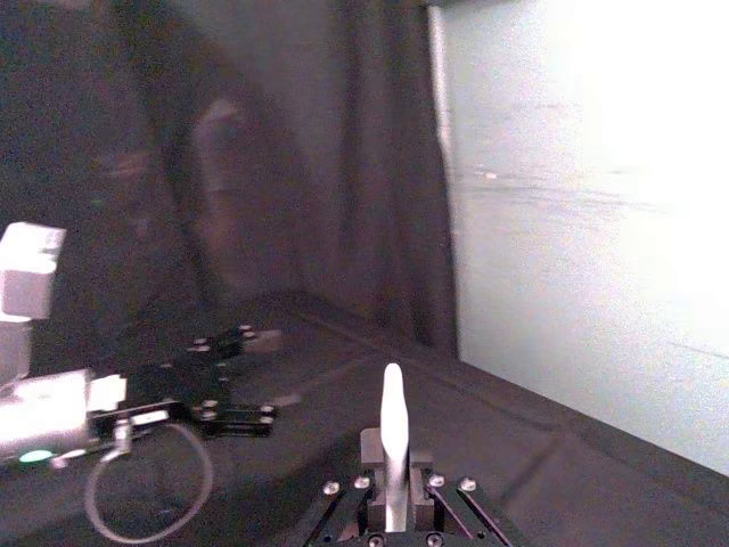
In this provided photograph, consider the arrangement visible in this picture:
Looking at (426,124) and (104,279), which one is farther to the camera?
(426,124)

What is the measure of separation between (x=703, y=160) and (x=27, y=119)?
84.5 cm

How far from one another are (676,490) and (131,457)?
1.644 ft

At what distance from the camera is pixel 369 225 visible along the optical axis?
0.836 metres

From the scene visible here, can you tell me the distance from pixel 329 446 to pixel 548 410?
0.224 meters

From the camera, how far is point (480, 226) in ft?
2.770

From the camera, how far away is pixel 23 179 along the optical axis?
1.917 ft

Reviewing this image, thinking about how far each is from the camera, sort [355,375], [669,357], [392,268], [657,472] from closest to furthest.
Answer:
1. [657,472]
2. [355,375]
3. [669,357]
4. [392,268]

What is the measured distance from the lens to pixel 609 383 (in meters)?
0.741

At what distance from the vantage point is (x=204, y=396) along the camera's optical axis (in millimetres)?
339

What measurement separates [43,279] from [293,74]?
567 mm

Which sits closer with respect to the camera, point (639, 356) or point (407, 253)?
point (639, 356)

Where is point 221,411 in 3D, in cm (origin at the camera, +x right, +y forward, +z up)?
(-10.6, 33.3, -10.3)

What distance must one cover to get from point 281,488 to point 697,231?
58.6cm

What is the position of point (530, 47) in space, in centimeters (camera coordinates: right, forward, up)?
(24.6, 65.8, 33.5)

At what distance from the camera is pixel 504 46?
0.688 meters

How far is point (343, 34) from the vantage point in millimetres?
715

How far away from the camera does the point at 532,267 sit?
0.784 metres

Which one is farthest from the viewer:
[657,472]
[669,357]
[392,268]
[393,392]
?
[392,268]

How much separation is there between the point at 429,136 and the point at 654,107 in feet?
1.130

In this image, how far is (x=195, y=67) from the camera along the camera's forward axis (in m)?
0.638

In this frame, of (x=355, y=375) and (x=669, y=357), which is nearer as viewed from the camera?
(x=355, y=375)

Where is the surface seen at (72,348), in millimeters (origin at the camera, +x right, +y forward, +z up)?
(-445, 678, -113)
